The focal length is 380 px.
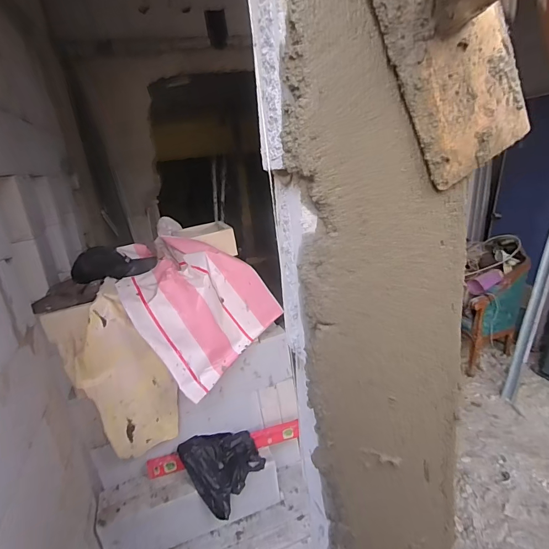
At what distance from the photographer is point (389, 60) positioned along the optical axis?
302 mm

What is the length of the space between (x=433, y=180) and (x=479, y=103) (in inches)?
2.92

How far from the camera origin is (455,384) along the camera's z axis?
1.397ft

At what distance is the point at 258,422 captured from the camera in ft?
4.737

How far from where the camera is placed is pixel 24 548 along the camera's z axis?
0.726 meters

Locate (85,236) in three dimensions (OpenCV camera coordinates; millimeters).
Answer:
(-1134, -227, 2265)

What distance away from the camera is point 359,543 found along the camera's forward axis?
43.5cm

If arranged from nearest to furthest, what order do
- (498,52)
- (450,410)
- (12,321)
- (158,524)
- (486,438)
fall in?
(498,52) < (450,410) < (12,321) < (158,524) < (486,438)

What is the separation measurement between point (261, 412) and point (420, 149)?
4.252 feet

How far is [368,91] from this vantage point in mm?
307

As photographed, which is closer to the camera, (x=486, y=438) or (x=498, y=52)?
(x=498, y=52)

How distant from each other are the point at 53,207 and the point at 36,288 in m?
0.507

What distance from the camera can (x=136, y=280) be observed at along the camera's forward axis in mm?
1209

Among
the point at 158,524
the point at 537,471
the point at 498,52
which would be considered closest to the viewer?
the point at 498,52

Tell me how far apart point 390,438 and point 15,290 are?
981mm

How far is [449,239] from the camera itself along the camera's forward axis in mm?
375

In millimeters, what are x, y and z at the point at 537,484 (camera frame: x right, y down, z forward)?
(1269, 1011, 1817)

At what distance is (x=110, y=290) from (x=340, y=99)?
105.0 cm

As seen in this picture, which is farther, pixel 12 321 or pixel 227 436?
pixel 227 436

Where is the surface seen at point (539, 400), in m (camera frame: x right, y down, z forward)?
(1.606, 0.764, 2.281)

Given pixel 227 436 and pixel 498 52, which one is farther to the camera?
pixel 227 436

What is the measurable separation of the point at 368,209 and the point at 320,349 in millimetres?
136

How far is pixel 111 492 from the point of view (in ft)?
4.289
